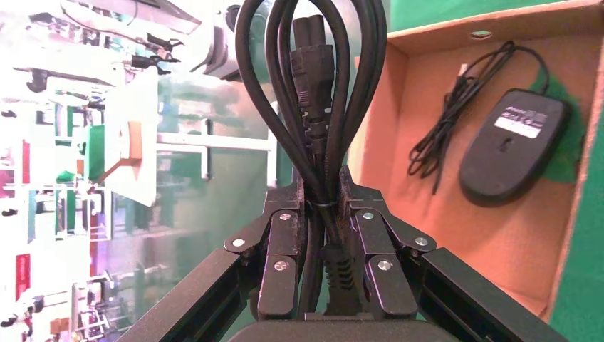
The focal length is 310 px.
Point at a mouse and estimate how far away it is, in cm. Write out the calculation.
Pixel: (512, 147)
Edge pixels: (476, 203), (544, 95)
Span in the image = sqrt((544 - 476)^2 + (203 - 95)^2) = 128 px
Actual span: about 10.6 cm
Distance from the camera = focal length * actual span / span in the image = 310 * 10.6 / 128 = 25.7 cm
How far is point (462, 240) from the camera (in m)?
0.311
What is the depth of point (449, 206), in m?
0.321
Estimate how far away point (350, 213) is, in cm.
12.5
